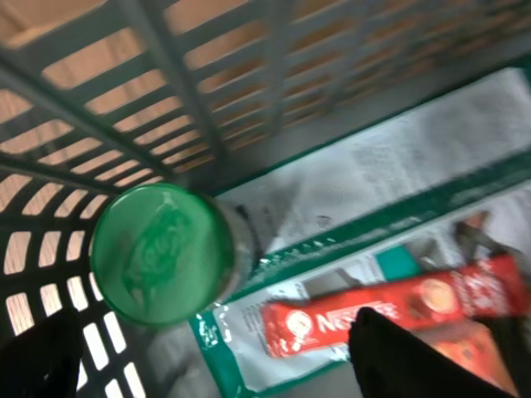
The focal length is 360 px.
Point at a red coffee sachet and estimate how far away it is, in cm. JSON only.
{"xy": [481, 289], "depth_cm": 21.1}
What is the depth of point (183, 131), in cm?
17.2
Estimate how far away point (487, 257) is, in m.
0.216
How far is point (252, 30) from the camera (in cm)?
11.3
